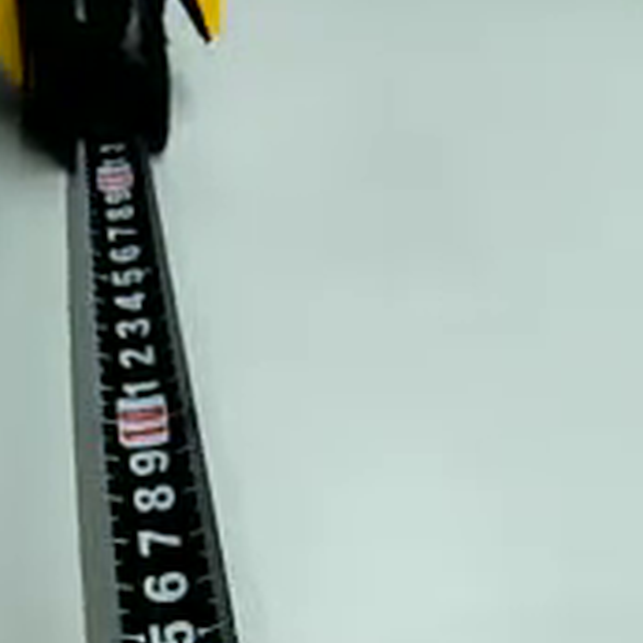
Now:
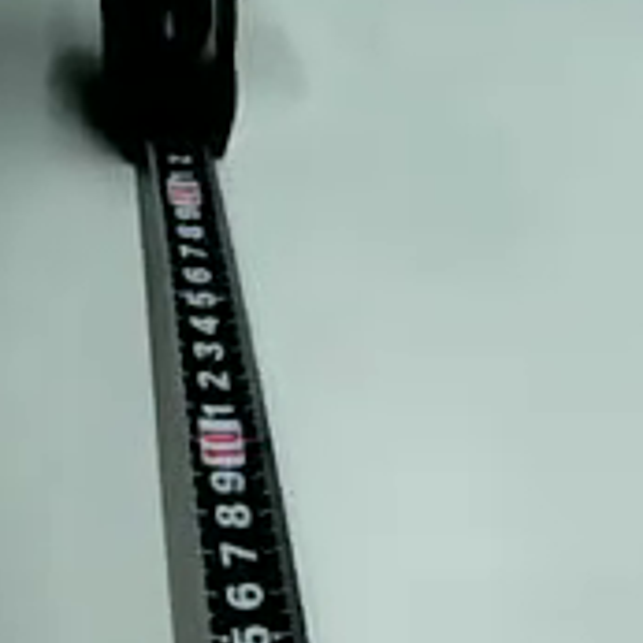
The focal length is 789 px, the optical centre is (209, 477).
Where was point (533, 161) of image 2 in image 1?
[490, 146]
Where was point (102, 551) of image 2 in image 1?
[15, 560]
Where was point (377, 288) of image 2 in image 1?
[320, 276]
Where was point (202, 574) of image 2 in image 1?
[114, 564]
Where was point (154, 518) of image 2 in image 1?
[67, 508]
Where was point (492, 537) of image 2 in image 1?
[451, 529]
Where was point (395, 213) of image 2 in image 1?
[341, 203]
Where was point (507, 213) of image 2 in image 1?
[462, 197]
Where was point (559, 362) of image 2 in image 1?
[522, 342]
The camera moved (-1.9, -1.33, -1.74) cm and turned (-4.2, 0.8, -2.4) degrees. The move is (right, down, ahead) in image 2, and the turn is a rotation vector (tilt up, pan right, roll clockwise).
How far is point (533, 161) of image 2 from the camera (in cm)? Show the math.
Same point in image 1: (490, 146)
Lens distortion: too large to triangulate
Depth by eye ≈ 25.6 cm
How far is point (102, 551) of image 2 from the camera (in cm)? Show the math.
Same point in image 1: (15, 560)
Lens distortion: small
Without the rotation = (15, 560) rotated by (4.2, -0.8, 2.4) degrees = (2, 494)
Parallax in x = 2 − 102 = -100 px
Pixels from centre = 2 − 209 = -207 px
Depth = (focal length × move right − pixels from centre × move ahead) ÷ parallax = (789 × (-1.9) − (-207) × (-1.74)) ÷ (-100) = (-1499.1 − 360.18) ÷ (-100) = -1859.28 ÷ (-100) = 18.6 cm
